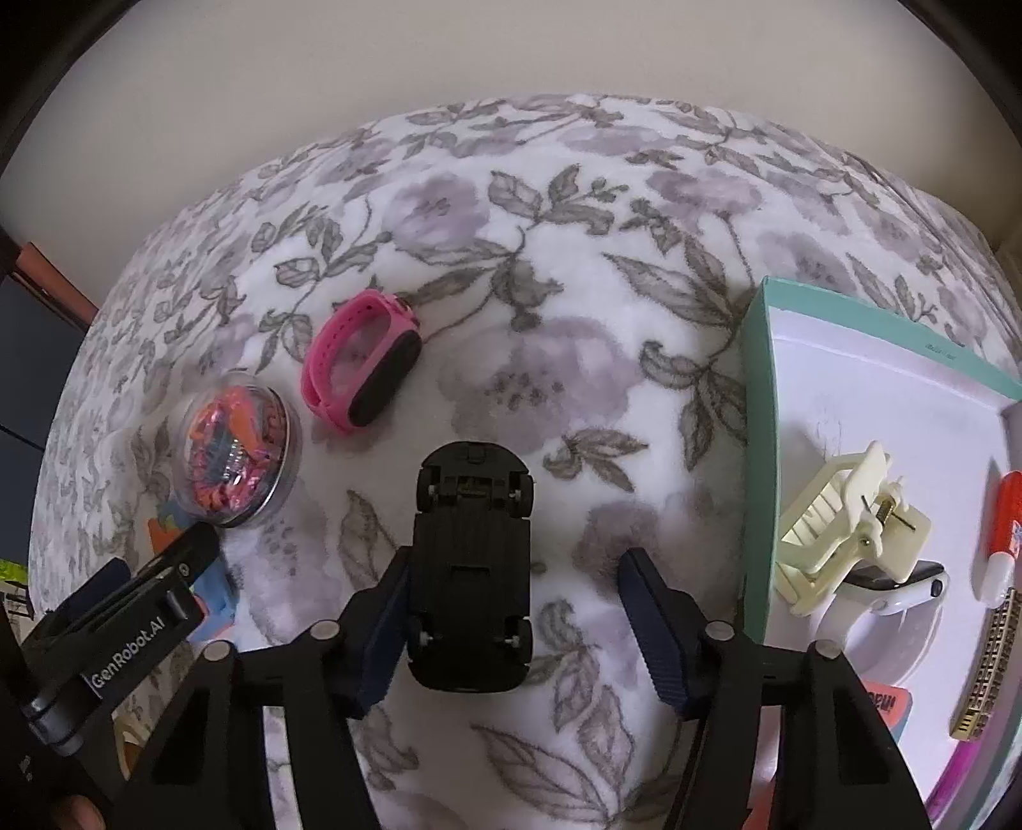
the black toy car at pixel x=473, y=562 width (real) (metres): 0.033
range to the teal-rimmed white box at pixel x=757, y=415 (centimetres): 11.3
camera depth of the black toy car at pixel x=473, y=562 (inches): 4.0
